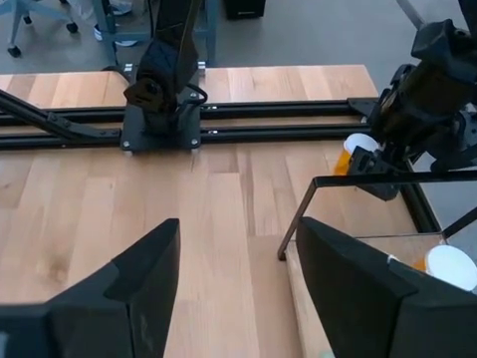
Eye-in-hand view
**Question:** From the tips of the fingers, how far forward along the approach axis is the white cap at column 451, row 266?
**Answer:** Approximately 6.3 in

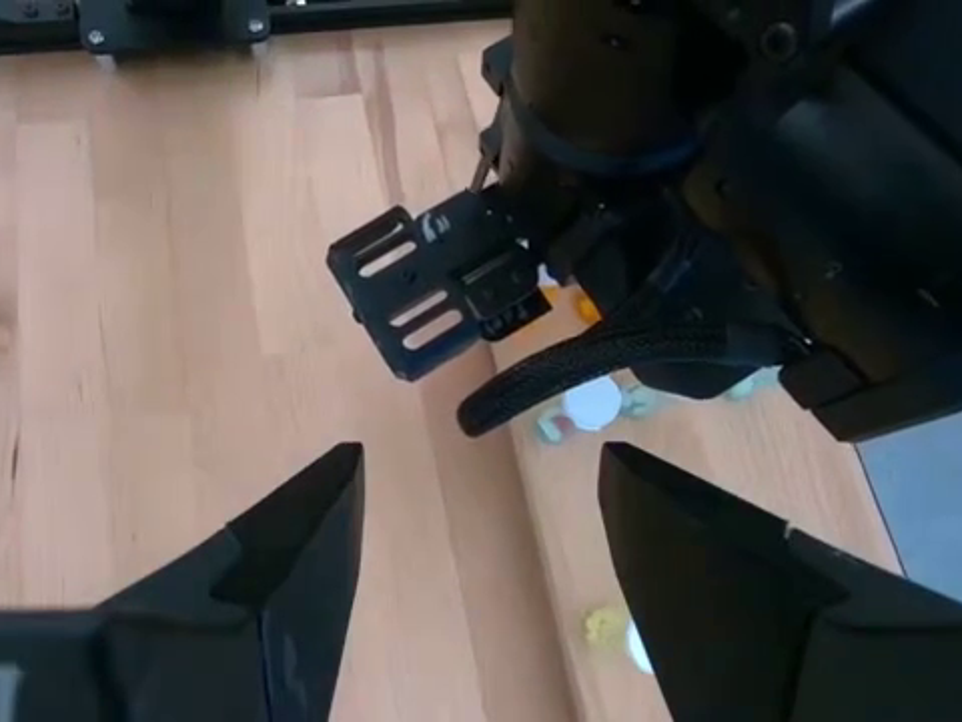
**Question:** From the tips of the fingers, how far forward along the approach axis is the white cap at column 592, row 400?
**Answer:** Approximately 7.2 in

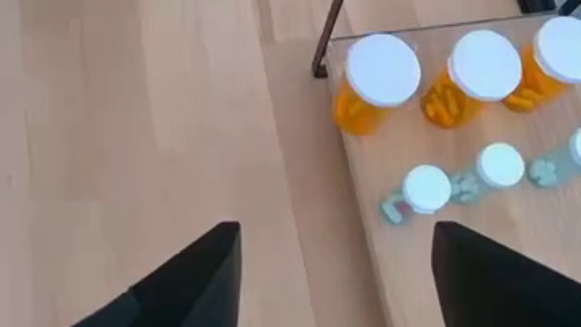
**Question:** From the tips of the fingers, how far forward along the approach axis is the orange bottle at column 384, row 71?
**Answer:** Approximately 8.6 in

